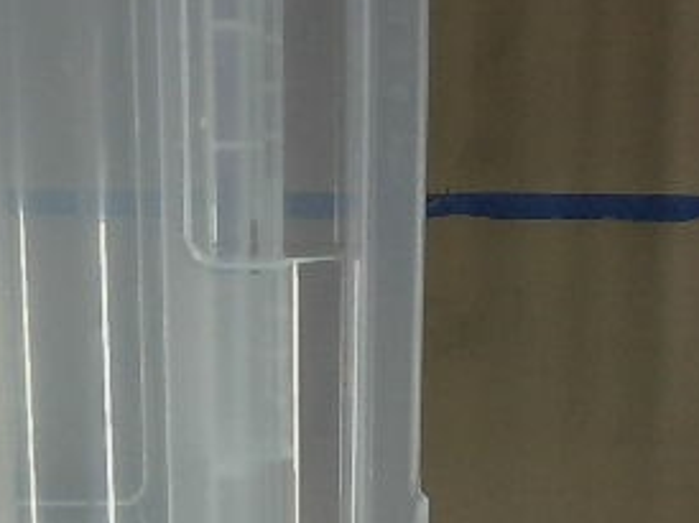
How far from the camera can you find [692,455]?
1.567ft

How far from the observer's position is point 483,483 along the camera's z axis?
47.4 centimetres

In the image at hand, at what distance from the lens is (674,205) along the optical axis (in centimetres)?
46.6

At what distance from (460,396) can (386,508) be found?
0.182m

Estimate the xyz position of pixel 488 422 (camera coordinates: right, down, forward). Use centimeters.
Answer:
(5.5, 6.4, 47.1)

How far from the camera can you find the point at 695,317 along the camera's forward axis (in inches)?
18.55

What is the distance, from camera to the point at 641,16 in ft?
1.499

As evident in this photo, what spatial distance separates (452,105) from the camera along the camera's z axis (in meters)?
0.456

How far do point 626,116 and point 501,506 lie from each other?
0.159 metres

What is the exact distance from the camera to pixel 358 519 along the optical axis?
0.957 feet

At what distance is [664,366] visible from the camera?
0.473m

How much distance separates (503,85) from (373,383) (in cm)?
20.0

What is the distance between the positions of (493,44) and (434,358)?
121mm

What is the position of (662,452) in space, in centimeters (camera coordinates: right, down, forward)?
(12.3, 7.6, 47.7)

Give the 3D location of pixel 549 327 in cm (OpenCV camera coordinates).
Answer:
(7.7, 2.6, 46.8)

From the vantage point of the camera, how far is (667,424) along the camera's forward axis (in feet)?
1.560
